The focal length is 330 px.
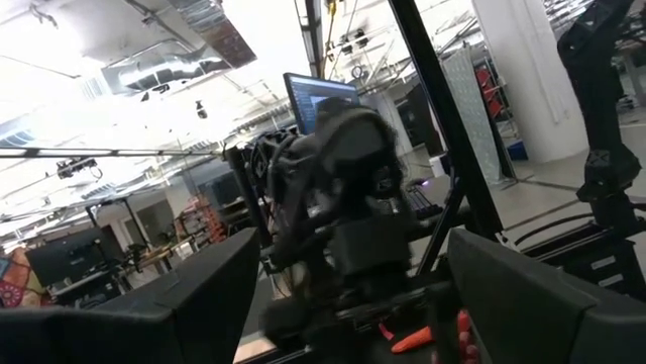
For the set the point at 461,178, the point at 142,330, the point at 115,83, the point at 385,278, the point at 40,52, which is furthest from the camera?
the point at 115,83

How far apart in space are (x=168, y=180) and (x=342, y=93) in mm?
4129

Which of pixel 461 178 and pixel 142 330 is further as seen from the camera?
pixel 461 178

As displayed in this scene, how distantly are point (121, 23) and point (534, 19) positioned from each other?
433.2cm

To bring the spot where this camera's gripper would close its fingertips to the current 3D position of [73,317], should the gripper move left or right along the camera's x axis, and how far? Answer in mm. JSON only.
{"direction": "left", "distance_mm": 39}

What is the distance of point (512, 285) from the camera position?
76 millimetres

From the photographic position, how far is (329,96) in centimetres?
124.7

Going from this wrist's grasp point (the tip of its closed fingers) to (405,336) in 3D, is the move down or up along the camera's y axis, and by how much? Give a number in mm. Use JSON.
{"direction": "down", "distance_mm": 267}

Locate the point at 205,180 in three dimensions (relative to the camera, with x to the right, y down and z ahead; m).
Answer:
(-1.785, -0.066, 4.836)

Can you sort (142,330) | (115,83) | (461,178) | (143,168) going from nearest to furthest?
(142,330) → (461,178) → (115,83) → (143,168)

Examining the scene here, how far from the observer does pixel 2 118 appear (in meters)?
3.130

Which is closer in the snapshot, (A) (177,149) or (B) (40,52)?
(B) (40,52)

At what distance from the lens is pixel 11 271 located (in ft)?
11.059

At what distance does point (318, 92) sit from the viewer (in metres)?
1.154

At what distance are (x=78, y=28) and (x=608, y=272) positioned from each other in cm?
384.1

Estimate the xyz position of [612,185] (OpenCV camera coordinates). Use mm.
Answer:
(565, 1, 637)

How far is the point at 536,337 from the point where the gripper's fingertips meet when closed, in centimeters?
5.5

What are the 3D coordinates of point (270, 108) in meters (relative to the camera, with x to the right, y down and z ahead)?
(-0.817, -1.114, 4.783)

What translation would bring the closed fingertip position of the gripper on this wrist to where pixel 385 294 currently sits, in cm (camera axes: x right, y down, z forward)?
(3.5, 6.5, 14.2)

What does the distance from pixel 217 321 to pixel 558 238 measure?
804 mm

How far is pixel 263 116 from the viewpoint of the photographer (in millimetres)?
4796

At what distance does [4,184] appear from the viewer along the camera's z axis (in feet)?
12.383

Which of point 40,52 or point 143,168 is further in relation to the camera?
point 143,168

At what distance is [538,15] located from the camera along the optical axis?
3.664m

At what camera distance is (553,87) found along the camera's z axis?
3736 millimetres

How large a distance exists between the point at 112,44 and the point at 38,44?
573 mm

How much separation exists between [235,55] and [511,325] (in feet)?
13.710
